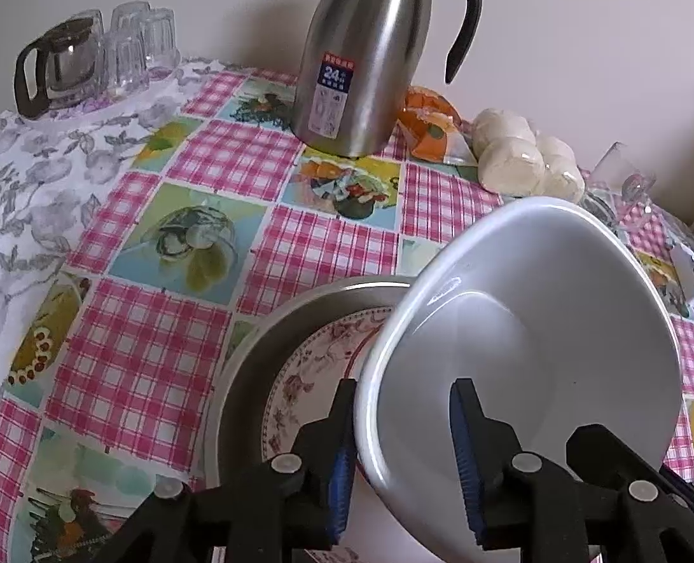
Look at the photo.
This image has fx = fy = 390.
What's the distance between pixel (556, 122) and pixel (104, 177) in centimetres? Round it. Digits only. 65
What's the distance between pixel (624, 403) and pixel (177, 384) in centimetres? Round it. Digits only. 26
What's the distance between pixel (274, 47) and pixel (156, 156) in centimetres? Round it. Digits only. 29
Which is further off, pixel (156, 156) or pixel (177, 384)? pixel (156, 156)
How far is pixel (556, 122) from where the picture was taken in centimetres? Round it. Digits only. 55
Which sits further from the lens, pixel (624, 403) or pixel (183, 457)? pixel (183, 457)
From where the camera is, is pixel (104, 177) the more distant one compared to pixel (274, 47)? No
